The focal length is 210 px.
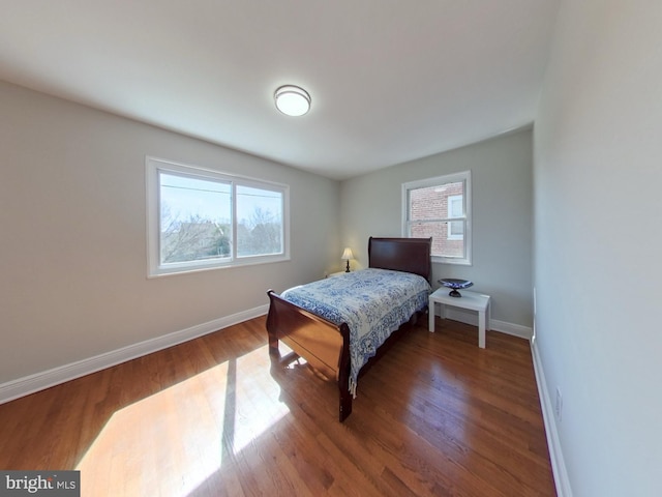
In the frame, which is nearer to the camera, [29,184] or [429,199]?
[29,184]

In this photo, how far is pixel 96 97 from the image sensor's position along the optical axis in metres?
1.84

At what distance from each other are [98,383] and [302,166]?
11.3 ft

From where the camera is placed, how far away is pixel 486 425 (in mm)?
1438

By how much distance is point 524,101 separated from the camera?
6.34ft

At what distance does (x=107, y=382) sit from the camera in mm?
1879

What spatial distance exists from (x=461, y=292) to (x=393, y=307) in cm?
126

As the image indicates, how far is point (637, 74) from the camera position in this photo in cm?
50

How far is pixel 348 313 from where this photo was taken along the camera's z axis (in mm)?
1729

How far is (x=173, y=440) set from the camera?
4.53 ft

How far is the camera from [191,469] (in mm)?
1209

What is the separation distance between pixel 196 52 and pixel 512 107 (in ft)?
8.75

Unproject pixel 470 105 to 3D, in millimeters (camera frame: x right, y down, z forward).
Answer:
(1283, -1321, 1972)

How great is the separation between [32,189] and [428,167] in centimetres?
421

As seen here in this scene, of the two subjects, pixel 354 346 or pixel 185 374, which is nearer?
pixel 354 346

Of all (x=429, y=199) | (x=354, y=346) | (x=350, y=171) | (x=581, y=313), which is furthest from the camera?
(x=350, y=171)

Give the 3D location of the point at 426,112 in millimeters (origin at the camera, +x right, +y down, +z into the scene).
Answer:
(928, -1319, 2074)

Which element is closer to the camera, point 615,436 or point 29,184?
point 615,436

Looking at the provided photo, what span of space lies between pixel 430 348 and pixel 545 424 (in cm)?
101

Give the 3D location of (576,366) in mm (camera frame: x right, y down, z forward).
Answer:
(1037, 496, 903)

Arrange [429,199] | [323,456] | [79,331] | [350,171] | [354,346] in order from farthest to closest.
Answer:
1. [350,171]
2. [429,199]
3. [79,331]
4. [354,346]
5. [323,456]

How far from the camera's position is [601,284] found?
0.69 m

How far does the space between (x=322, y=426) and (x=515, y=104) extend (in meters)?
3.13
